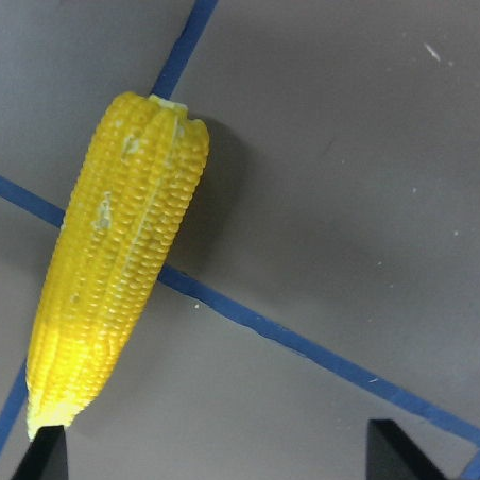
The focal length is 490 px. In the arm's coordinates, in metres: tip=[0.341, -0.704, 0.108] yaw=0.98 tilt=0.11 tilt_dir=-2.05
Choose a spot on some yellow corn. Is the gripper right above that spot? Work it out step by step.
Yellow corn: pixel (147, 154)
Going straight down, the gripper lands at: (220, 338)
Offset right in the picture ≈ -0.028 m
Offset up in the picture ≈ 0.094 m
Picture right, in the arm's axes = (cos(yaw), sin(yaw)) = (cos(0.98), sin(0.98)) = (0.557, 0.830)
Picture up, in the arm's axes = (-sin(yaw), cos(yaw)) = (-0.830, 0.557)
Move = offset right × picture right + offset up × picture up = -0.028 × (0.557, 0.830) + 0.094 × (-0.830, 0.557) = (-0.094, 0.029) m
New position = tip + move = (0.341, -0.704) + (-0.094, 0.029) = (0.247, -0.675) m
Distance to move = √((-0.094)² + 0.029²) = 0.098 m
Lined up (within 0.02 m)? 0.098 ≥ 0.02, so no
